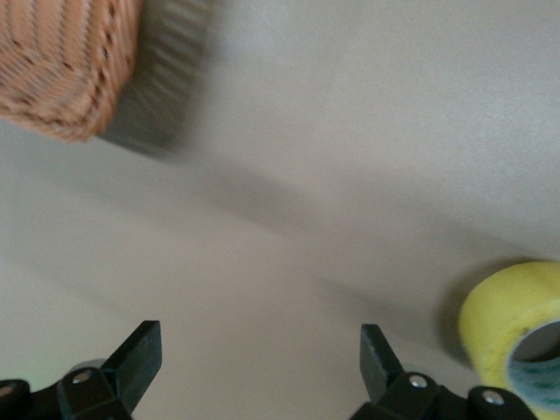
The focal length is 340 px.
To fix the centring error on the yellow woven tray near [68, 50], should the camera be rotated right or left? left
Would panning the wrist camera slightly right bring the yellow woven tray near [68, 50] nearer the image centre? no
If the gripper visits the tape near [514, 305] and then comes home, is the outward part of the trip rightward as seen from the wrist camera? yes
